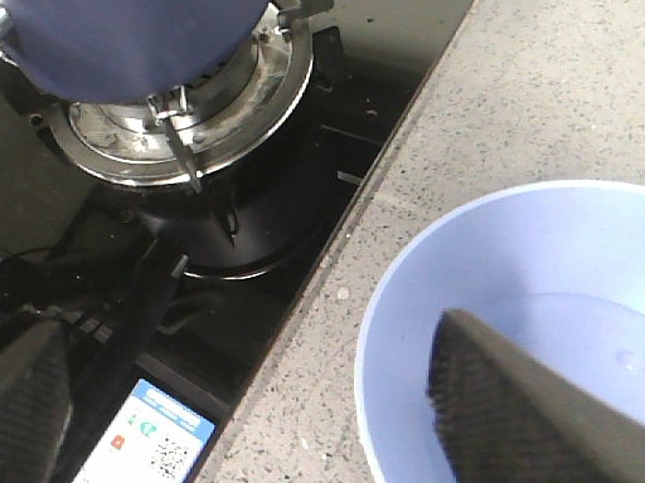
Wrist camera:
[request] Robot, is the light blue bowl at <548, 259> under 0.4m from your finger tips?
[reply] yep
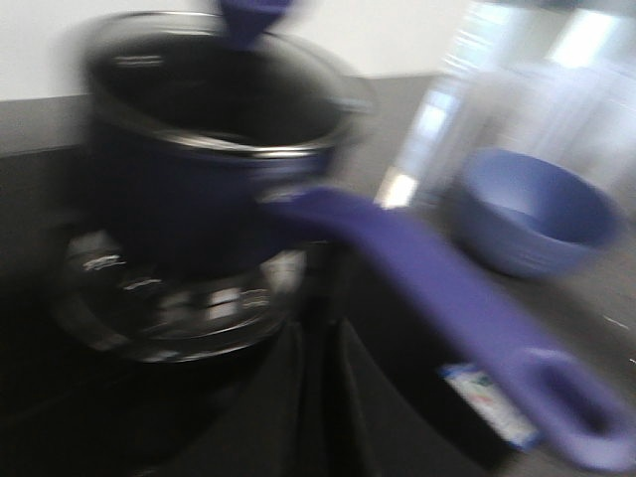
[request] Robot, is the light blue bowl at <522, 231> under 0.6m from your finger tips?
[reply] yep
